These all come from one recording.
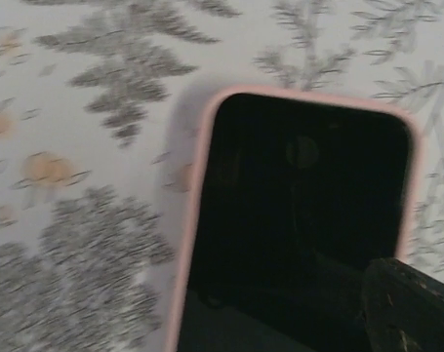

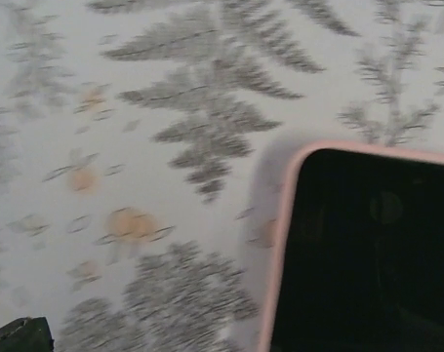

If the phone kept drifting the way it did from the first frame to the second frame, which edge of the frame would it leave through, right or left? right
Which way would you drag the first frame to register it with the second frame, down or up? down
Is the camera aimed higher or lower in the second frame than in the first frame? higher
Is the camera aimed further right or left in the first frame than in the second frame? right
